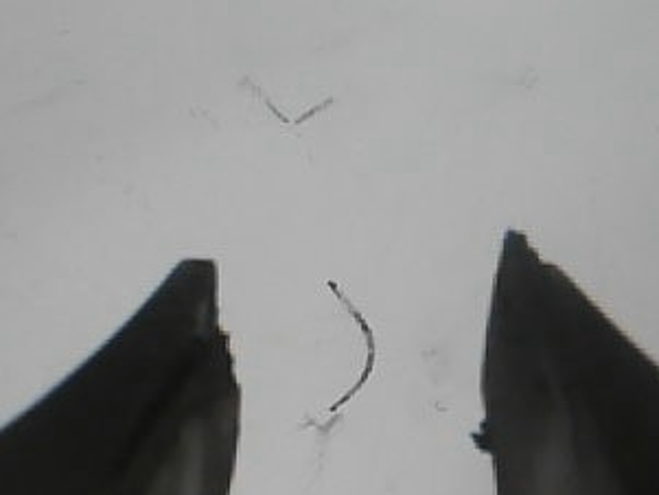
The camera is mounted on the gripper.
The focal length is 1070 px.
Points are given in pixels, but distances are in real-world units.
distance from pixel column 458, row 489 to pixel column 338, row 268 = 3 inches
viewer distance to pixel column 230, row 174 = 15 inches
depth to pixel column 206, row 309 = 4 inches
